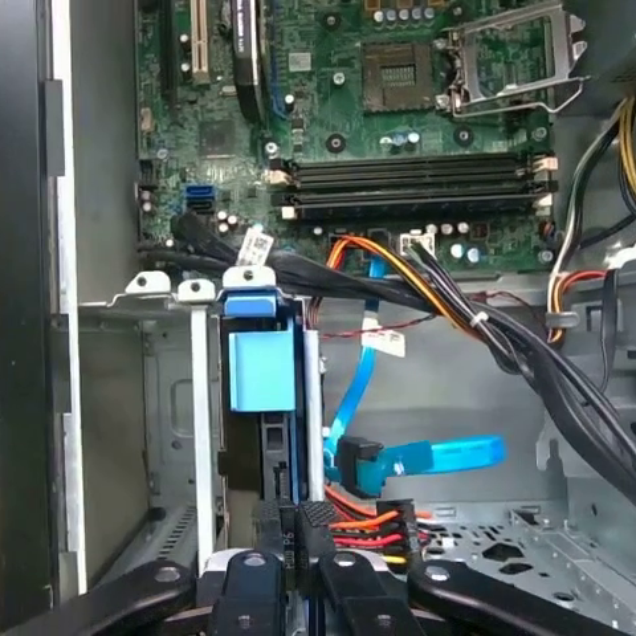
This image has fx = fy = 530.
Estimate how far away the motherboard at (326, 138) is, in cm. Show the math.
True span ≈ 24.5 cm
Edge pixels: (138, 138), (550, 138)
Apparent span = 550 − 138 = 412 px
Distance from the camera = focal length × true span / apparent span = 530 × 24.5 / 412 = 31.5 cm
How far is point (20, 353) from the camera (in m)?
0.16
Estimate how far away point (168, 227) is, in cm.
31.9
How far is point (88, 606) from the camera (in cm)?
9.4
